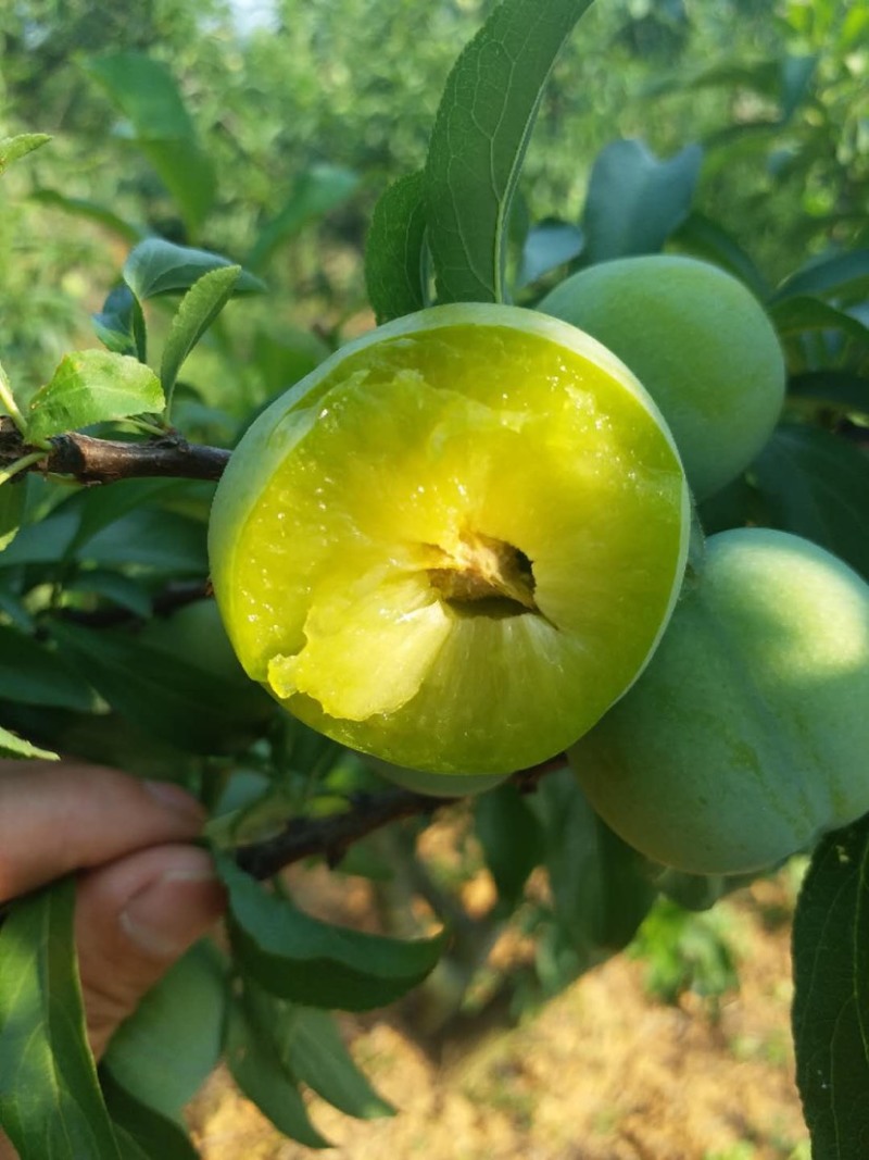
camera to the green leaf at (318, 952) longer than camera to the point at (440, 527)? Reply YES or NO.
YES.
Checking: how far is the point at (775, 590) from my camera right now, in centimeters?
19cm.
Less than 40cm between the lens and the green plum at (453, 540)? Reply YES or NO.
YES.
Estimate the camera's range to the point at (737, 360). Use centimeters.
20cm.
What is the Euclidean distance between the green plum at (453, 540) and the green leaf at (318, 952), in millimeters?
75mm.
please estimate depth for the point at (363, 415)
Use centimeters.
16cm.
